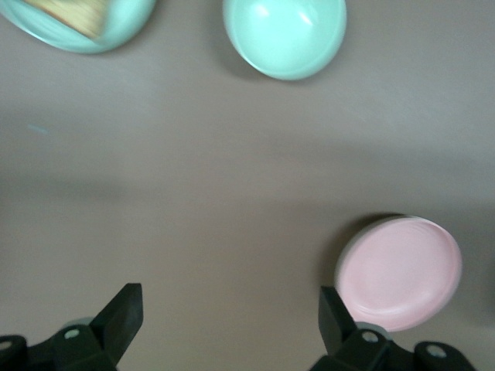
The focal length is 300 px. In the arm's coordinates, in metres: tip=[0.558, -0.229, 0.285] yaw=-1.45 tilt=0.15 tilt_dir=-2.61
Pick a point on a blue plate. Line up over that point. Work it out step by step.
Blue plate: at (128, 15)
Spot straight below the gripper: (231, 187)
Gap right in the image ≈ -0.122 m
Gap up in the image ≈ 0.230 m
Image right, in the arm's axes = (cos(yaw), sin(yaw)) = (cos(-1.45), sin(-1.45)) = (0.121, -0.993)
Image up, in the arm's axes = (-sin(yaw), cos(yaw)) = (0.993, 0.121)
Move = gap right * image right + gap up * image up = -0.122 * (0.121, -0.993) + 0.230 * (0.993, 0.121) = (0.214, 0.149) m
New position = tip + move = (0.558, -0.229) + (0.214, 0.149) = (0.772, -0.080) m
Distance to move = sqrt(0.214^2 + 0.149^2) = 0.261 m
Lined up before moving (within 0.02 m)? 0.261 >= 0.02, so no
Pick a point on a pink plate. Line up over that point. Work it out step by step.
Pink plate: at (397, 274)
Spot straight below the gripper: (231, 187)
Gap right in the image ≈ 0.262 m
Gap up in the image ≈ -0.149 m
Image right, in the arm's axes = (cos(yaw), sin(yaw)) = (cos(-1.45), sin(-1.45)) = (0.121, -0.993)
Image up, in the arm's axes = (-sin(yaw), cos(yaw)) = (0.993, 0.121)
Move = gap right * image right + gap up * image up = 0.262 * (0.121, -0.993) + (-0.149) * (0.993, 0.121) = (-0.116, -0.278) m
New position = tip + move = (0.558, -0.229) + (-0.116, -0.278) = (0.442, -0.507) m
Distance to move = sqrt((-0.116)^2 + (-0.278)^2) = 0.301 m
Lined up before moving (within 0.02 m)? 0.301 >= 0.02, so no
